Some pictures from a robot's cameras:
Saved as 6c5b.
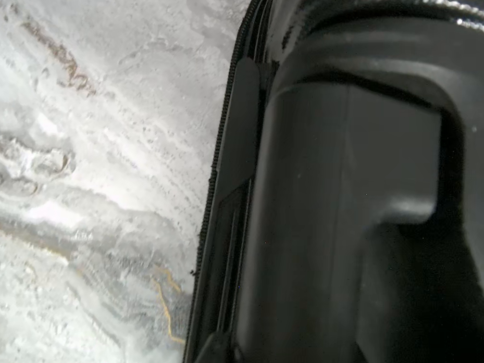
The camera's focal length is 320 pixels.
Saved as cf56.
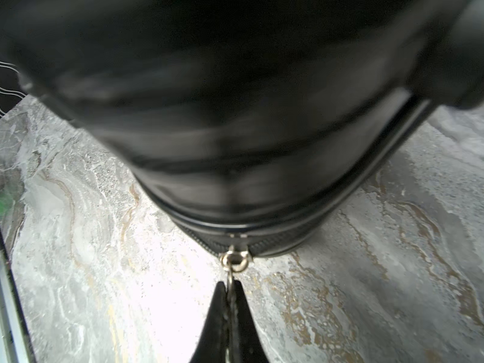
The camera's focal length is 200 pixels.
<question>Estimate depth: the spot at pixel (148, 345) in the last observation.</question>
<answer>About 6.9 in.</answer>
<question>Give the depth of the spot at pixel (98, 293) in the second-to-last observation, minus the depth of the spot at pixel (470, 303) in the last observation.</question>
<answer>4.4 in.</answer>
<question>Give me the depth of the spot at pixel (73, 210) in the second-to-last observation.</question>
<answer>About 10.4 in.</answer>
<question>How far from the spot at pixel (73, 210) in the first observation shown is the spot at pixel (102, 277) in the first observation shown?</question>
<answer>About 2.0 in.</answer>
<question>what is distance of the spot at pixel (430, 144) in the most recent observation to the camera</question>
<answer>About 7.7 in.</answer>
